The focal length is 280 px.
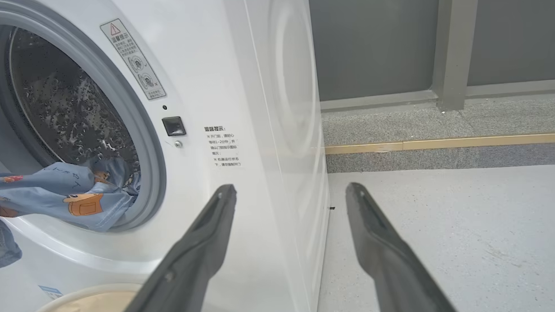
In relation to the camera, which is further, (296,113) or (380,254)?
(296,113)

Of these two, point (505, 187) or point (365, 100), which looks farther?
point (365, 100)

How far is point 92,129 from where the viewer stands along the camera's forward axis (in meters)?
0.506

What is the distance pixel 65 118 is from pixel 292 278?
0.482m

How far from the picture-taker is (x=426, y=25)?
98.8 cm

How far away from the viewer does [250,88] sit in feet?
0.893

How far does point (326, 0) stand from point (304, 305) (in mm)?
1014

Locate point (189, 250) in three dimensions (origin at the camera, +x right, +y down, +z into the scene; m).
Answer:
(-0.025, 0.027, 0.079)

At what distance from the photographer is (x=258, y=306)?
43.2 cm

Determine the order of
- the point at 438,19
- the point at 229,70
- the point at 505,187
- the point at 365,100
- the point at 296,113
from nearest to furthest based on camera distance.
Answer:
the point at 229,70, the point at 296,113, the point at 505,187, the point at 438,19, the point at 365,100

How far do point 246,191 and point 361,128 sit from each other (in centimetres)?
82.9

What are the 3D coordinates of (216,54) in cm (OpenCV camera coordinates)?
(-5.4, -9.0, 24.6)

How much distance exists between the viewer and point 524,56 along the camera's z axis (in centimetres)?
95.6

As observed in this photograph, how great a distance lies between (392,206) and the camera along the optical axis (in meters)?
0.826

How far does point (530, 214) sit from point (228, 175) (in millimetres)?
840

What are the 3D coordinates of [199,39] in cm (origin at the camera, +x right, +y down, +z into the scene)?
(-6.8, -10.2, 24.2)

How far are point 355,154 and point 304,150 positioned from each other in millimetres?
545

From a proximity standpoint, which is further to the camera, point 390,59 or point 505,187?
point 390,59

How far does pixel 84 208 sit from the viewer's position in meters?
0.373

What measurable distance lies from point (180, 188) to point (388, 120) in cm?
92.1

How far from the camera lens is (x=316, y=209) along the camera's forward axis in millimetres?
592

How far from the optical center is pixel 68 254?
0.501 meters

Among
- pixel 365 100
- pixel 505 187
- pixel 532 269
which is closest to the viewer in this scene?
pixel 532 269
